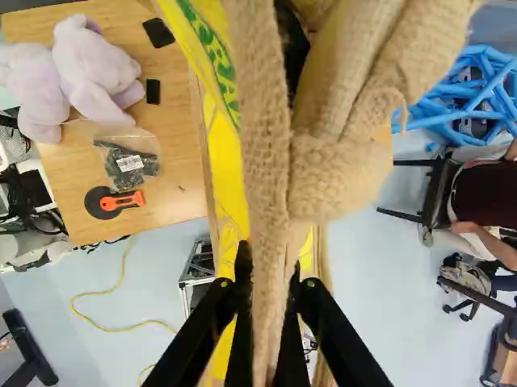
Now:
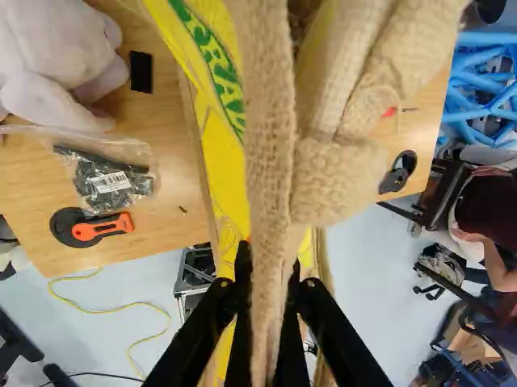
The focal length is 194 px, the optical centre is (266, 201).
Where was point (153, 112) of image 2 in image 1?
[160, 116]
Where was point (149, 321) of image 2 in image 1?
[160, 341]
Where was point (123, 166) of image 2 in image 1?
[139, 153]
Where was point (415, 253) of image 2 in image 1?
[435, 265]
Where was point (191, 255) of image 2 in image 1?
[197, 258]
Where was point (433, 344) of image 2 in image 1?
[483, 380]
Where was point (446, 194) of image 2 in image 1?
[439, 189]
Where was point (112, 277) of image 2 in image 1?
[128, 292]
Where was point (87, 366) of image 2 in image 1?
out of view
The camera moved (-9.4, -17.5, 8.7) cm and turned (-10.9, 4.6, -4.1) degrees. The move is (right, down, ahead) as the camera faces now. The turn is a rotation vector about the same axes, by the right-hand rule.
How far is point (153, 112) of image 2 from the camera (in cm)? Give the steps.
In image 1: (160, 116)
Lens distortion: small
Corrected for the turn = (160, 116) rotated by (10.9, -4.6, 4.1) degrees = (133, 51)
Shift in y = 51 - 112 = -61 px
Pixels from centre = 51 - 201 = -150 px
Depth = (focal length · move down - pixels from centre · move ahead) / shift = (194 · (-17.5) - (-150) · 8.7) / (-61) = (-3395 - (-1305)) / (-61) = -2090 / (-61) = 34.3 cm
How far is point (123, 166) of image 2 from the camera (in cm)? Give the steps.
In image 1: (139, 153)
Lens distortion: small
Corrected for the turn = (139, 153) rotated by (10.9, -4.6, 4.1) degrees = (110, 96)
Shift in y = 96 - 166 = -70 px
Pixels from centre = 96 - 201 = -105 px
Depth = (focal length · move down - pixels from centre · move ahead) / shift = (194 · (-17.5) - (-105) · 8.7) / (-70) = (-3395 - (-913.5)) / (-70) = -2481.5 / (-70) = 35.5 cm
